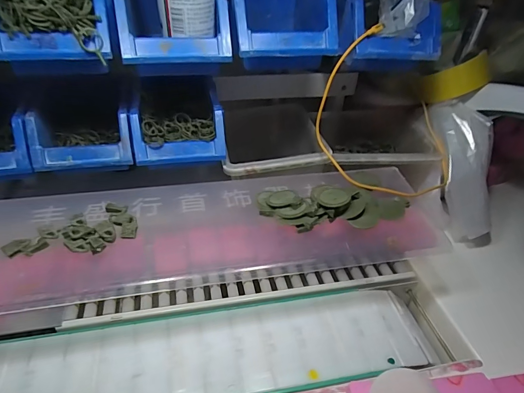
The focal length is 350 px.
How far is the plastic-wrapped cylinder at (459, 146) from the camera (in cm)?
55.6
